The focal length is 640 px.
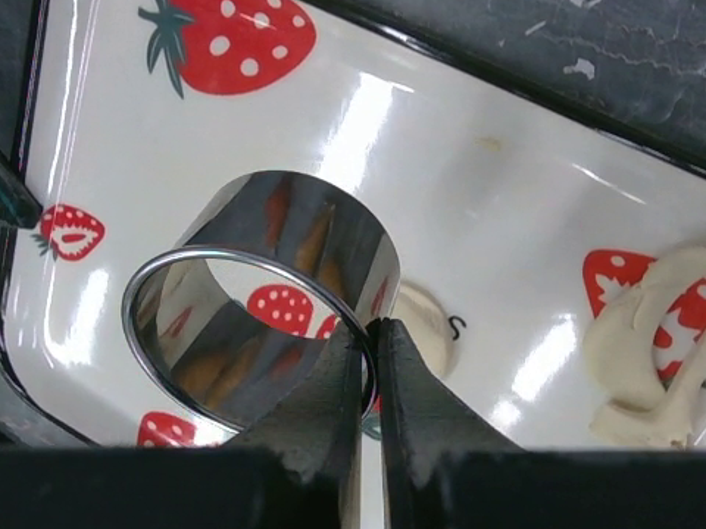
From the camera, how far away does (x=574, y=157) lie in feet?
0.76

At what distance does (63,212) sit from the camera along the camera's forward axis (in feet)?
1.08

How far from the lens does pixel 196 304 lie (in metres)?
0.17

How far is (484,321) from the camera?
262 mm

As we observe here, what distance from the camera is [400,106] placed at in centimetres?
25.0

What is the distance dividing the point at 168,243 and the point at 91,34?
0.10 meters

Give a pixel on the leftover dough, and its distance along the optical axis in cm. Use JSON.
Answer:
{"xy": [671, 353], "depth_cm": 23.7}

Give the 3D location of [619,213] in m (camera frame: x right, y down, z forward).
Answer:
(0.099, -0.019, 0.230)

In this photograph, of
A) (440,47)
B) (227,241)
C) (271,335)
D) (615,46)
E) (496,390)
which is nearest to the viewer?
(227,241)

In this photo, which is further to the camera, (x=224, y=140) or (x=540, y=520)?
(x=224, y=140)

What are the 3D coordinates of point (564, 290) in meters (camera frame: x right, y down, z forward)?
(0.083, 0.010, 0.246)

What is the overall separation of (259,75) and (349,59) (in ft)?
0.14

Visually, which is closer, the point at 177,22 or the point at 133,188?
the point at 177,22

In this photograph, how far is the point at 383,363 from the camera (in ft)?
0.37

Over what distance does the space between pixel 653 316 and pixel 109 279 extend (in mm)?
258

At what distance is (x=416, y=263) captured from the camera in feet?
0.87

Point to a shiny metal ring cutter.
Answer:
(259, 294)

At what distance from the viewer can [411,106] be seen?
248mm

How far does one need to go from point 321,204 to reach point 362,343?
33 millimetres
